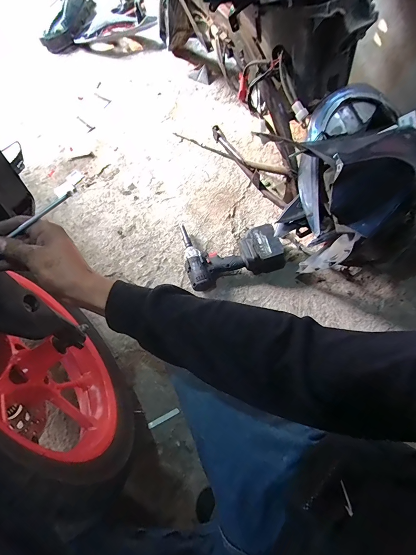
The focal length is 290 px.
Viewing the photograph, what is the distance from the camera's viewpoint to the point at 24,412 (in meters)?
0.53

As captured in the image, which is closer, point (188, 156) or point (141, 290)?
point (141, 290)

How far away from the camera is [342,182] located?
52.3 cm

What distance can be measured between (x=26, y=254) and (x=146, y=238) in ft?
1.91

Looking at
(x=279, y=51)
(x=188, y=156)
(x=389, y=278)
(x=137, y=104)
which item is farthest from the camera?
(x=137, y=104)

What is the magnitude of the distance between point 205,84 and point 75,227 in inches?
28.98

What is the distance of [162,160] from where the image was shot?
3.328 feet

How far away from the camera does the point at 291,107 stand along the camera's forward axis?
0.62 metres

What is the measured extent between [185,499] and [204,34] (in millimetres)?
1106

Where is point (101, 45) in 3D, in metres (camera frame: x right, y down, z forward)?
(-0.446, -0.972, 1.225)

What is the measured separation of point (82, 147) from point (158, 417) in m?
0.94

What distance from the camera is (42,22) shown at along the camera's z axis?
132.1cm

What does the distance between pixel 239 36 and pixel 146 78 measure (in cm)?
68.3

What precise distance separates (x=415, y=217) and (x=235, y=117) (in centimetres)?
71.1

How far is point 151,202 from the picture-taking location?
37.62 inches

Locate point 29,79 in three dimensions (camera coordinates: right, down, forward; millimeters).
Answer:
(-717, -796, 1177)

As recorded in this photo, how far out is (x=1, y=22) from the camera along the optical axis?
131.0cm

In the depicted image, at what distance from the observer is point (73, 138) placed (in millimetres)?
1084

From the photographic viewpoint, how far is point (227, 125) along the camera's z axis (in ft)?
3.49

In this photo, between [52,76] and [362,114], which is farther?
[52,76]

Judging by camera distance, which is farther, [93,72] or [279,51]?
[93,72]

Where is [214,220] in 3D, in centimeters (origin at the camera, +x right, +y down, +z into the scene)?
(2.1, -17.9, 91.7)

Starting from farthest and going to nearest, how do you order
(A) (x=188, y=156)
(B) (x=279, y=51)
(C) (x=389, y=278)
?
(A) (x=188, y=156)
(C) (x=389, y=278)
(B) (x=279, y=51)
